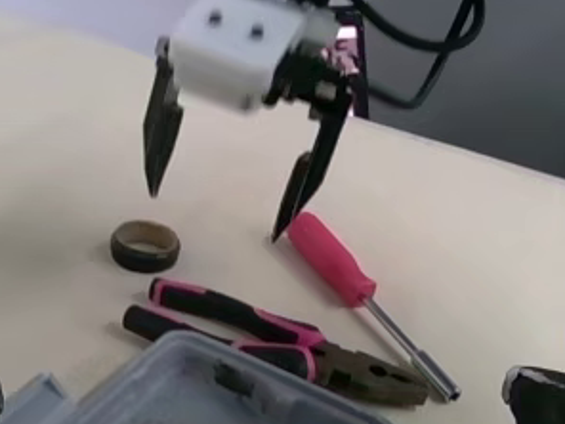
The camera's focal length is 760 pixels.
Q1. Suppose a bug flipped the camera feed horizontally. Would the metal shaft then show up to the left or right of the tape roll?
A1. left

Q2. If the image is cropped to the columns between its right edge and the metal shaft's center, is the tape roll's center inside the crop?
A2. no

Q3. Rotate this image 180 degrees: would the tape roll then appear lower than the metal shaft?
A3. yes

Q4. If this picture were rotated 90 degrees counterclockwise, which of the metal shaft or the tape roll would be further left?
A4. the tape roll

